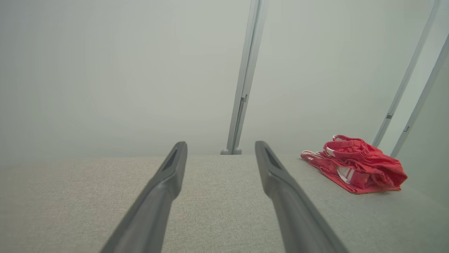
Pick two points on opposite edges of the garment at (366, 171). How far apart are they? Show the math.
Actual size ≈ 23.1 cm
Edge pixels: (323, 147), (398, 190)
Size in pixels = √((398 - 323)² + (190 - 147)²) = 86 px
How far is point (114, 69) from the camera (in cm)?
57.4
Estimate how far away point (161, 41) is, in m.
0.59
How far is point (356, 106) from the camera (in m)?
0.97
